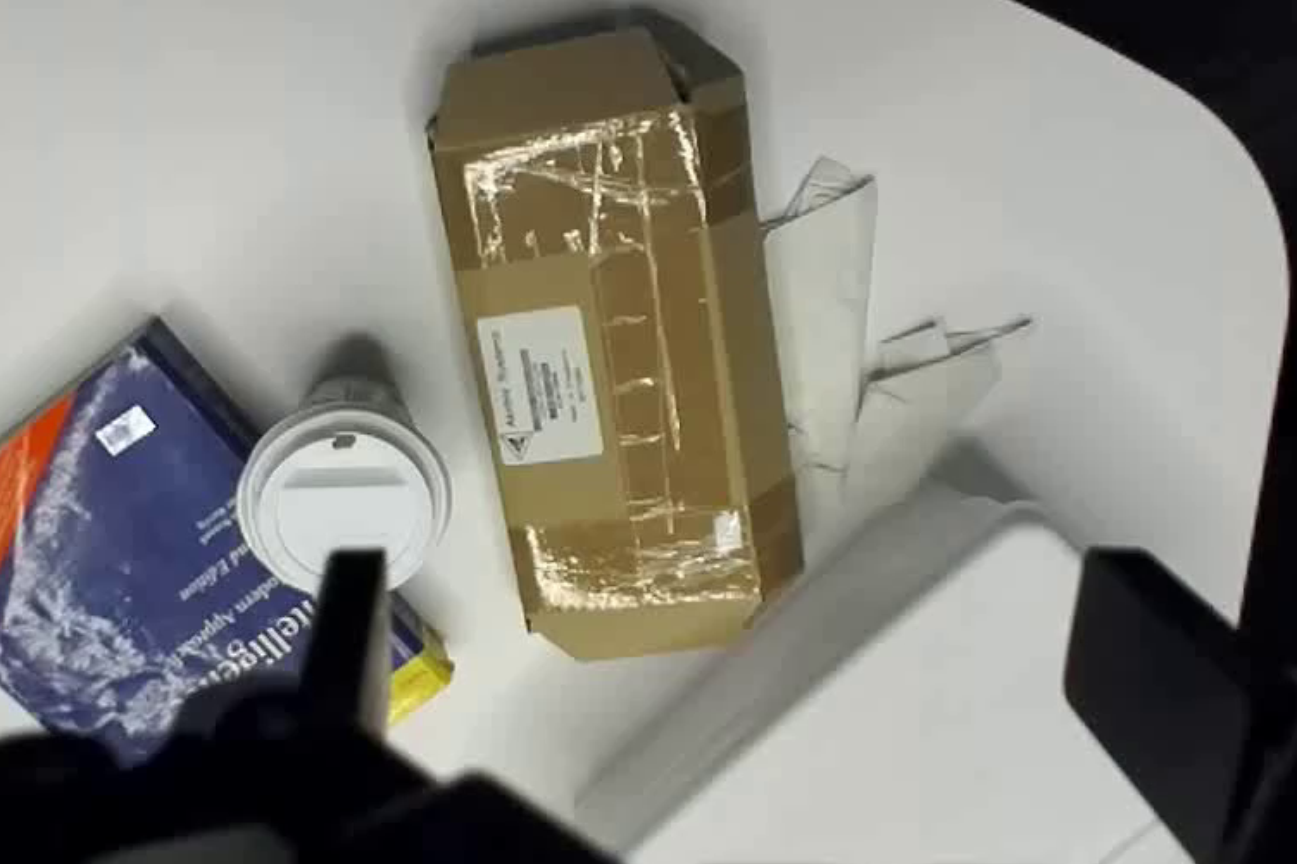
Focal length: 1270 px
Determine whether the box at (588,128) is wider than 0.3 m. (Y/N) Answer: N
The box at (588,128) — how long is it? Report lengths in m. Answer: 0.302 m
